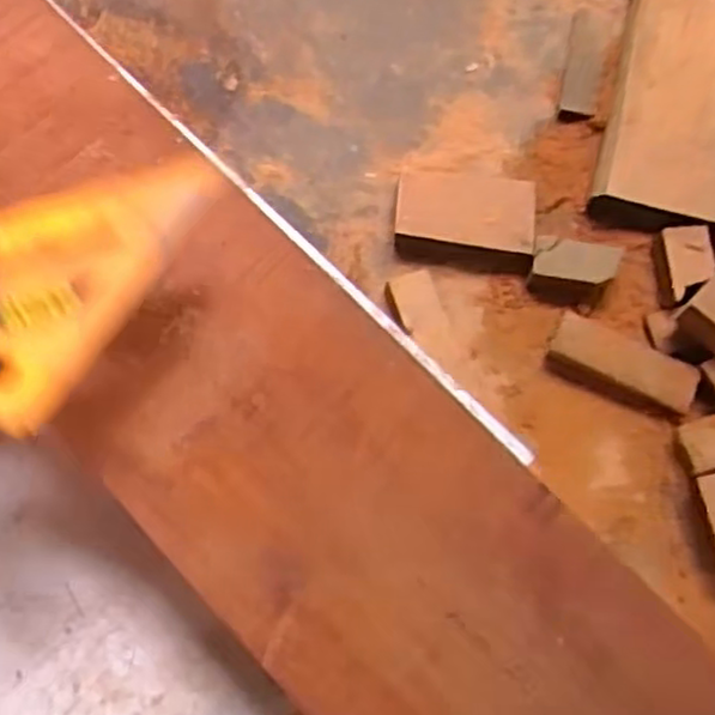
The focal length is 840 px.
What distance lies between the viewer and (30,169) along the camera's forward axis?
1.772 ft

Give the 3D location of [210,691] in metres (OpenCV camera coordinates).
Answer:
(-0.088, 0.199, 0.505)

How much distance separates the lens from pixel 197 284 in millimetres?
512

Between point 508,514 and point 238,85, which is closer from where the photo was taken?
point 508,514

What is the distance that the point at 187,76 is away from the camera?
1.248m

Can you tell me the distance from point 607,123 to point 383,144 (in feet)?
1.012

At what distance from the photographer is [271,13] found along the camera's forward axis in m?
1.248

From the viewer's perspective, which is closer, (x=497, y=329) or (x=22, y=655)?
(x=22, y=655)

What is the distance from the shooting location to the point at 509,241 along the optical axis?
109.1 centimetres

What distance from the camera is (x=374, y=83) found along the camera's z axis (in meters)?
1.204

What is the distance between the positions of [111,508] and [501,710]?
25.9 centimetres

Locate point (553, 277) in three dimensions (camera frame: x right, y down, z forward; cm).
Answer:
(25.2, -10.4, 108.2)

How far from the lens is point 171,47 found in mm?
1260

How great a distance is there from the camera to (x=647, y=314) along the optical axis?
1113 mm

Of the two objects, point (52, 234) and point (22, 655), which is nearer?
point (52, 234)

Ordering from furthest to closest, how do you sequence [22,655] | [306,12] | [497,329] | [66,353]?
[306,12] → [497,329] → [22,655] → [66,353]

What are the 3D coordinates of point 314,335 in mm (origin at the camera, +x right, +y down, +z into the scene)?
(-26, -13, 503)

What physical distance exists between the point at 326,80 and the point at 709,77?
0.531 m

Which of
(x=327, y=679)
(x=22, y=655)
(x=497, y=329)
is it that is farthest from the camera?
(x=497, y=329)

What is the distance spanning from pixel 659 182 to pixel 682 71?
18.9cm

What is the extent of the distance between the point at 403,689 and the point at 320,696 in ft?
0.145

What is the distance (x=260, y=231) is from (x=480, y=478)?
0.201 meters

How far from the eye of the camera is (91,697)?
1.655ft
